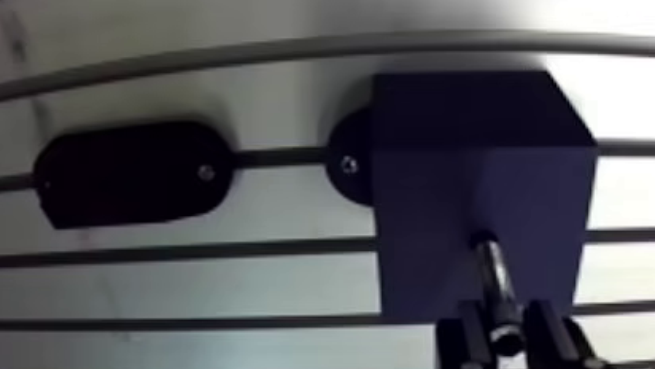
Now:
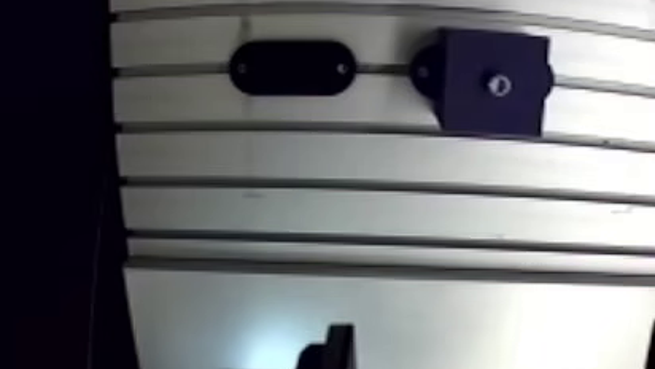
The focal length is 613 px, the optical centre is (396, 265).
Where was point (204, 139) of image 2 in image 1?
[43, 276]
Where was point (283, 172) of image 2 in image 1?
[163, 312]
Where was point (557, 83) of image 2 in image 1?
[599, 144]
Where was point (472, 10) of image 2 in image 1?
[435, 30]
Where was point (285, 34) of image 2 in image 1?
[104, 117]
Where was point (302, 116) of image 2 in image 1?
[167, 239]
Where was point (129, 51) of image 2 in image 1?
out of view
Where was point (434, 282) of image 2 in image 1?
out of view
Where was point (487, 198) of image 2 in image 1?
hidden
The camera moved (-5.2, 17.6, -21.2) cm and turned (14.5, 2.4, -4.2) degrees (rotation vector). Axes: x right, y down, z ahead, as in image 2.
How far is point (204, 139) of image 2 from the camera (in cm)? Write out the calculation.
Same point in image 1: (43, 276)
Lens distortion: too large to triangulate
Depth ≈ 50.2 cm
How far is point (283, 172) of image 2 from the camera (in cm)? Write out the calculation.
Same point in image 1: (163, 312)
Lens distortion: too large to triangulate
Depth ≈ 51.5 cm
